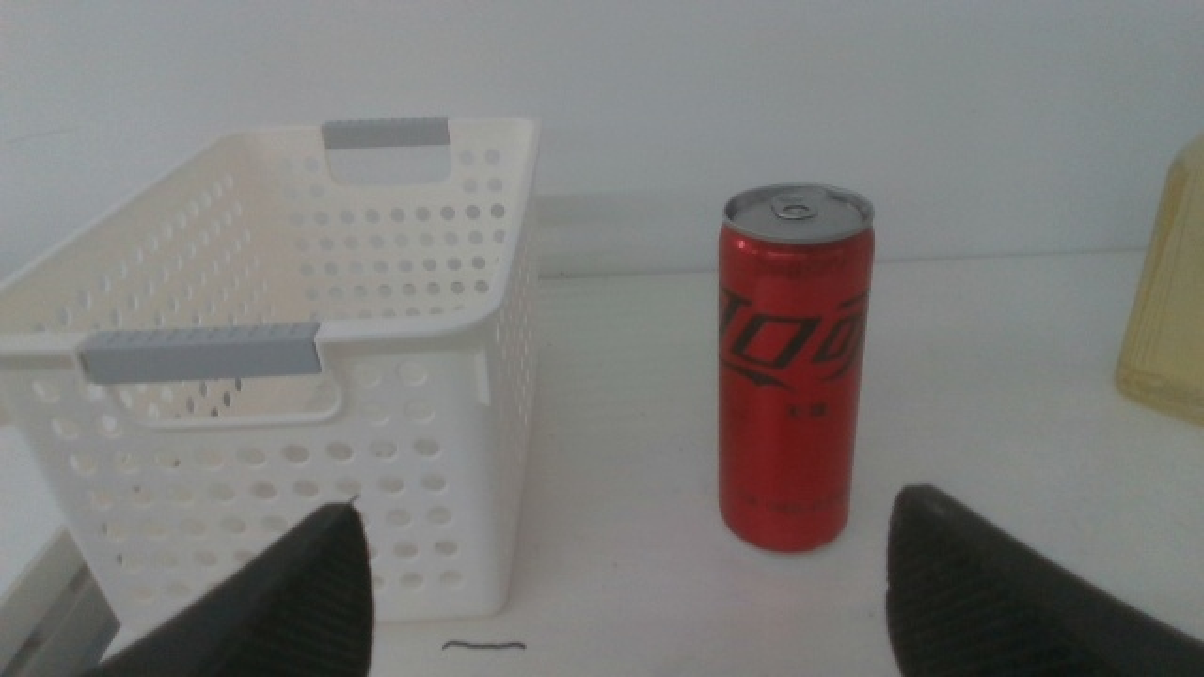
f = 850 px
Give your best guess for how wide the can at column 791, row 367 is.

Approx. 5.3 cm

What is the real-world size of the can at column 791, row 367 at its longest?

Approx. 15.2 cm

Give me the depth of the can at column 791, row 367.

Approx. 31.0 cm

